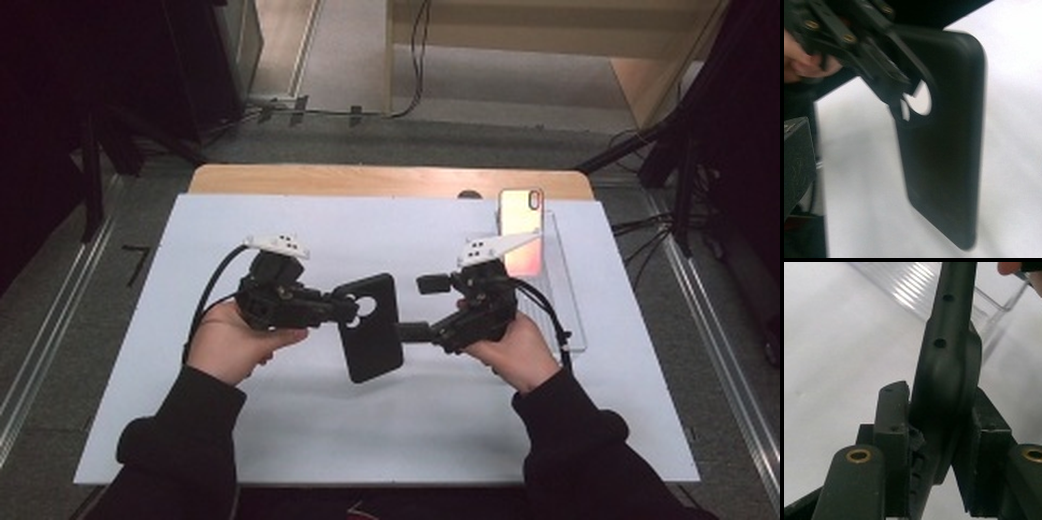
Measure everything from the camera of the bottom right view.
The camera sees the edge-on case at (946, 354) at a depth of 3.6 in.
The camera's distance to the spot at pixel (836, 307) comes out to 12.6 in.
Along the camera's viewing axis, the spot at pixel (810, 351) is 11.0 in out.
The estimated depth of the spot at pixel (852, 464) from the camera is 2.7 in.
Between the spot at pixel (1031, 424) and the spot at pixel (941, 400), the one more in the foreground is the spot at pixel (941, 400).
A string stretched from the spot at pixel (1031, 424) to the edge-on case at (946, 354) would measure 11.4 in.
